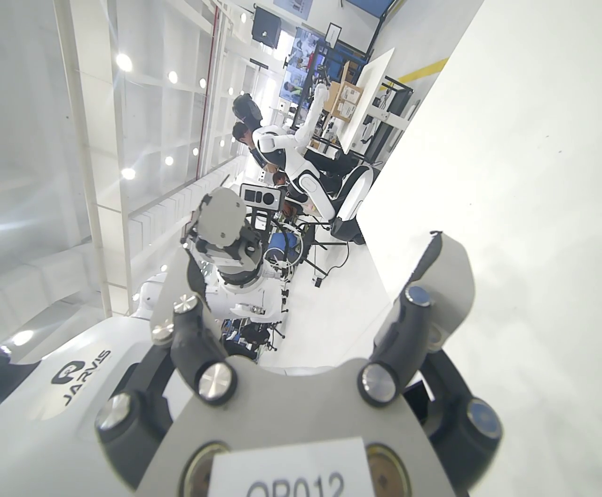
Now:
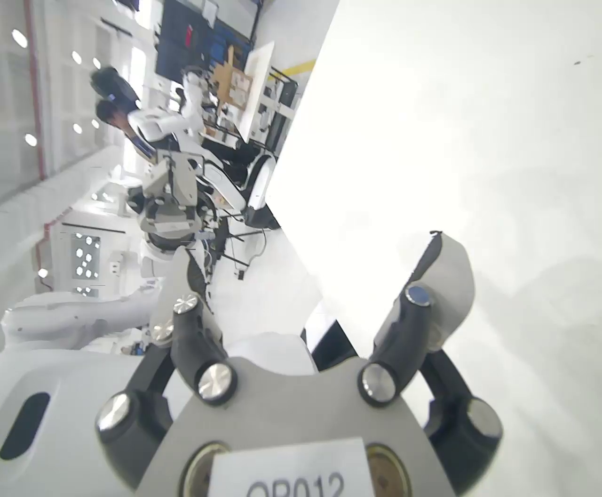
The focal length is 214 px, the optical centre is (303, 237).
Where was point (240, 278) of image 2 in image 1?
[316, 285]
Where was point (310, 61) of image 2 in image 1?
[431, 65]
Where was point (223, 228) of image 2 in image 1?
[310, 234]
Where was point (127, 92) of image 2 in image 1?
[255, 113]
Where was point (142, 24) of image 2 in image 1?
[277, 57]
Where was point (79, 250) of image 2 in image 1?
hidden
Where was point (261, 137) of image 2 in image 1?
[361, 148]
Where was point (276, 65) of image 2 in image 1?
[391, 74]
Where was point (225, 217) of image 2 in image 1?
[314, 224]
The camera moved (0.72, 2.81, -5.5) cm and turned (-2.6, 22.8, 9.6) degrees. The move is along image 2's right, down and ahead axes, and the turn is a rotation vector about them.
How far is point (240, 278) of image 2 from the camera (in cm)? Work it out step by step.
Match in image 1: (316, 285)
Lens distortion: small
With the camera's turn undone = (316, 285) rotated by (2.6, -22.8, -9.6) degrees = (236, 281)
Parallax in x = 236 - 240 = -4 px, too small to triangulate
Estimated depth ≈ 313.6 cm
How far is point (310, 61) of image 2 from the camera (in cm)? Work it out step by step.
Match in image 1: (431, 65)
Lens distortion: small
With the camera's turn undone = (431, 65) rotated by (2.6, -22.8, -9.6) degrees = (309, 59)
Parallax in y = 59 - 61 = -2 px, too small to triangulate
Estimated depth ≈ 204.3 cm
